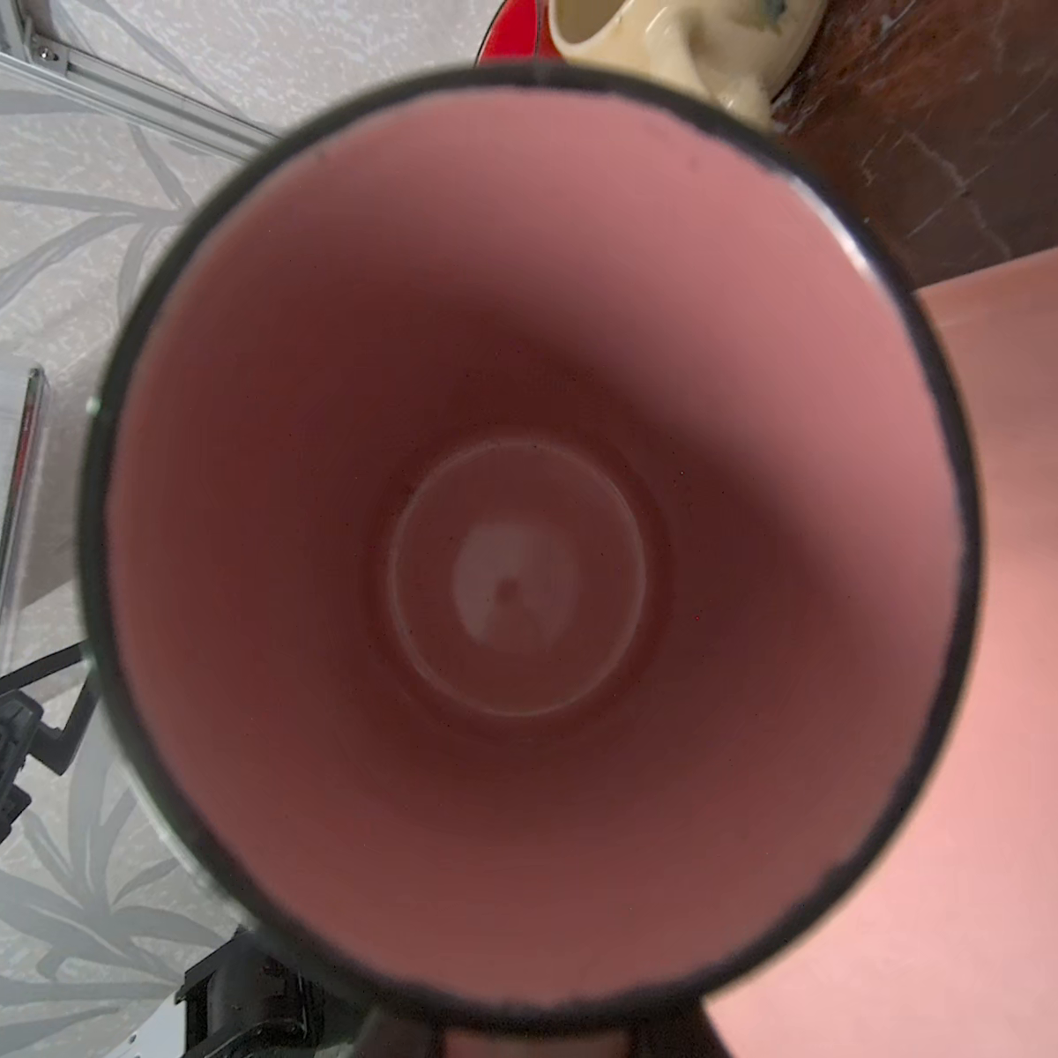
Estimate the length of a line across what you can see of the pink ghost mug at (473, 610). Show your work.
Real size ≈ 8.5 cm
Edges: (233, 897), (824, 192)
Size in pixels = √((824 − 233)² + (897 − 192)²) = 920 px
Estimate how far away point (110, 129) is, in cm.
65.4
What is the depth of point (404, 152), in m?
0.064
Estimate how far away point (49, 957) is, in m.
0.639
